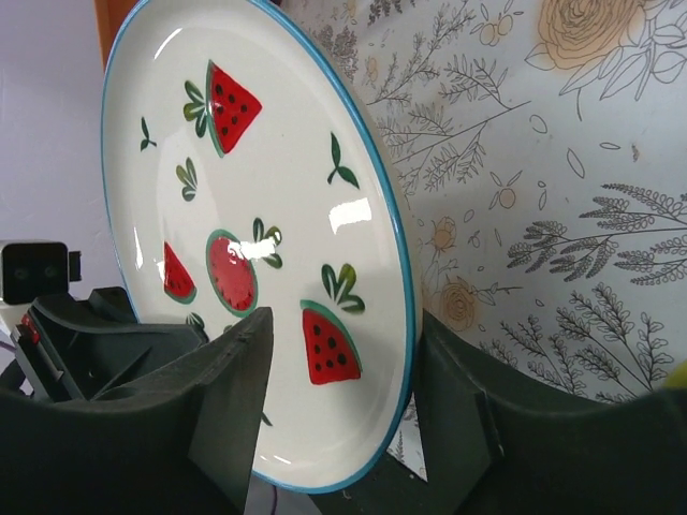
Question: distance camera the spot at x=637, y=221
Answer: 14.2 centimetres

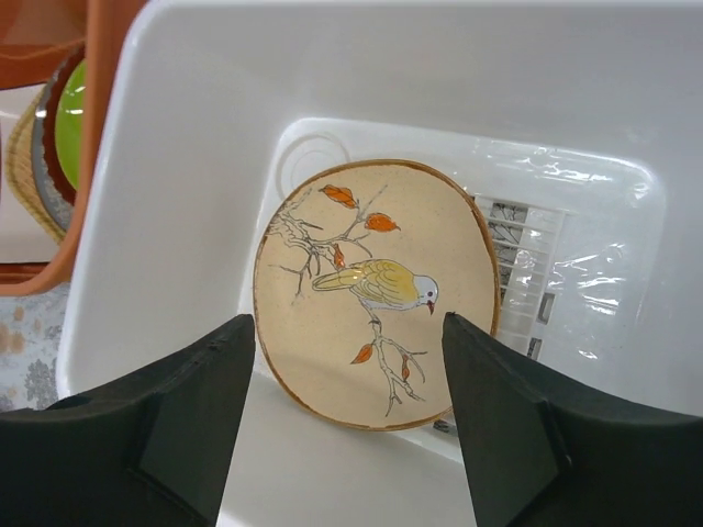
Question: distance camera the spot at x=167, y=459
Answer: 8.1 centimetres

